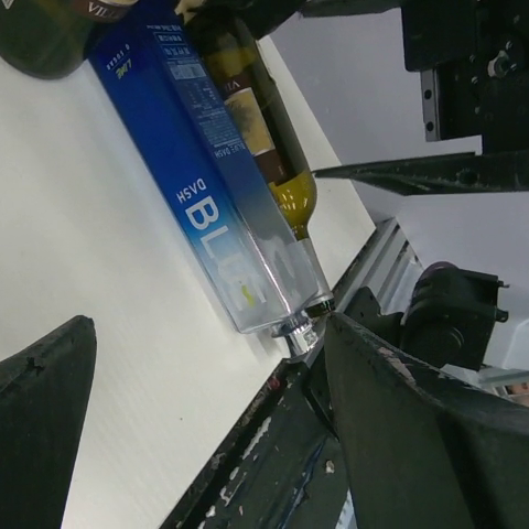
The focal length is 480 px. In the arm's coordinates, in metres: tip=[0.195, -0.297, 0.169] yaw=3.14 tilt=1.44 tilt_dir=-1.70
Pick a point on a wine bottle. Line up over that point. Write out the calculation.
Wine bottle: at (222, 39)
Going straight down, the gripper lands at: (9, 410)
Gap right in the picture ≈ 0.100 m
Gap up in the picture ≈ 0.333 m
Picture right, in the arm's axes = (cos(yaw), sin(yaw)) = (cos(3.14), sin(3.14)) = (-1.000, 0.002)
Picture up, in the arm's axes = (-sin(yaw), cos(yaw)) = (-0.002, -1.000)
Move = gap right × picture right + gap up × picture up = 0.100 × (-1.000, 0.002) + 0.333 × (-0.002, -1.000) = (-0.101, -0.333) m
Goal = tip + move = (0.195, -0.297) + (-0.101, -0.333) = (0.094, -0.630) m
Distance to move = √((-0.101)² + (-0.333)²) = 0.348 m
Lined up before the move (within 0.02 m)? 0.348 ≥ 0.02, so no
